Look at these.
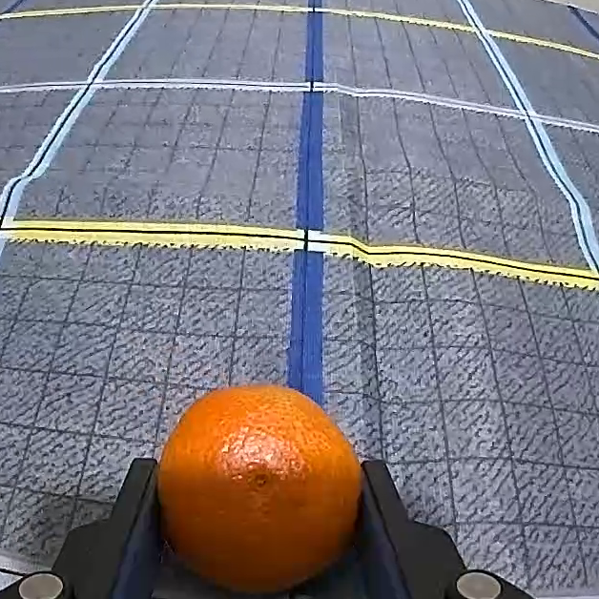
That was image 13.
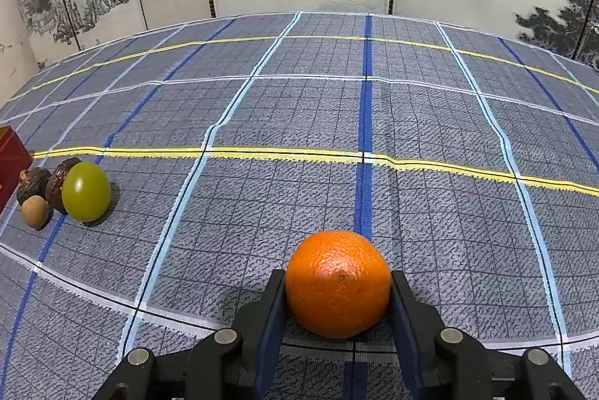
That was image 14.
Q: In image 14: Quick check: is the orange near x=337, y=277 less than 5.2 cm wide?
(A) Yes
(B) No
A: (A) Yes
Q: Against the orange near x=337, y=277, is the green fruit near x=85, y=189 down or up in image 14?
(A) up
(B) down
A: (A) up
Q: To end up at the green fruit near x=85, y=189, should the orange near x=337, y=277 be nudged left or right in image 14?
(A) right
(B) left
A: (B) left
